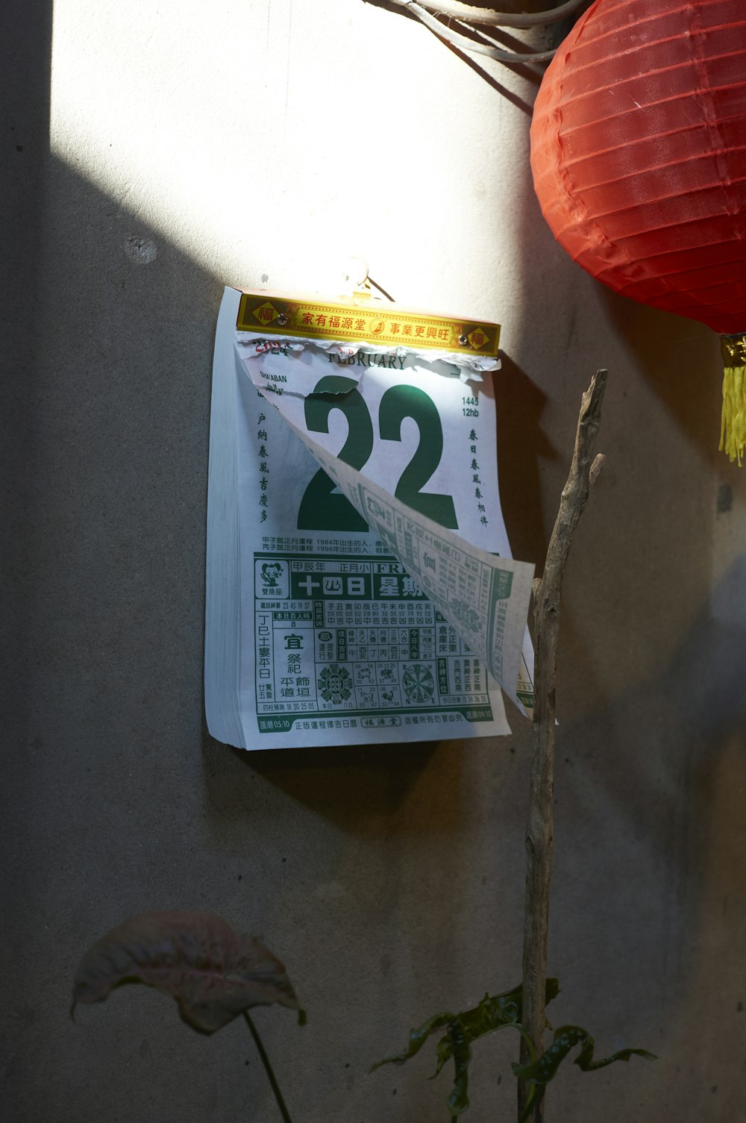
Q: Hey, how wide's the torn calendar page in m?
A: 0.153
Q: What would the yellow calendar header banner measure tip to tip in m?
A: 0.136
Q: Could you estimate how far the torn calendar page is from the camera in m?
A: 0.680
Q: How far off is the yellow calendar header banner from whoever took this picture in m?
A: 0.673
